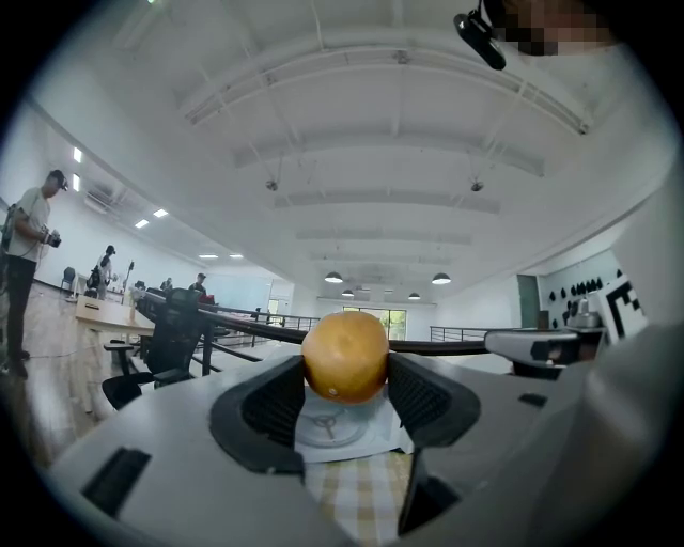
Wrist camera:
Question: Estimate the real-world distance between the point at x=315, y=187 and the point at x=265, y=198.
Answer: 4 feet

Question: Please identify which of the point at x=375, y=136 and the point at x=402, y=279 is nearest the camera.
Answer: the point at x=375, y=136

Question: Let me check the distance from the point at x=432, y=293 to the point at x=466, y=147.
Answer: 22 feet

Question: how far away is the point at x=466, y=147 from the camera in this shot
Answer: 6 feet

